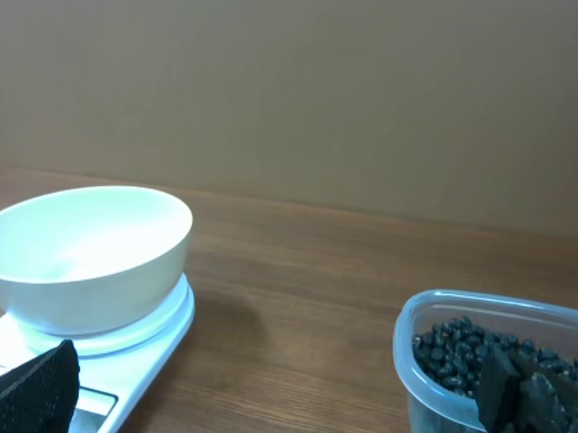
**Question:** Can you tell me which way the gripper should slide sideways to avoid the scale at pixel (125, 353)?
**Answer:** Right

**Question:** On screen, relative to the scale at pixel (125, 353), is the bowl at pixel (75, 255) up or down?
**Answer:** Up

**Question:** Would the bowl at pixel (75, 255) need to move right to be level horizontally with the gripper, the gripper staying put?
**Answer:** Yes

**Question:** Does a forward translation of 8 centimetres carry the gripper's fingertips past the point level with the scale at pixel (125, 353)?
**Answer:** No

